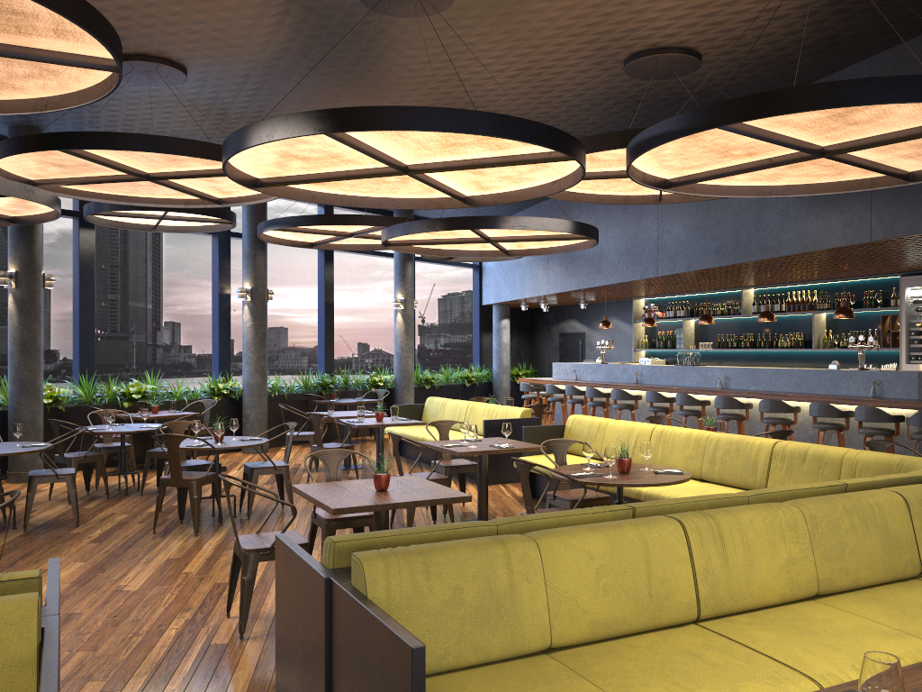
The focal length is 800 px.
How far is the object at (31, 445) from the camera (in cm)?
753.2
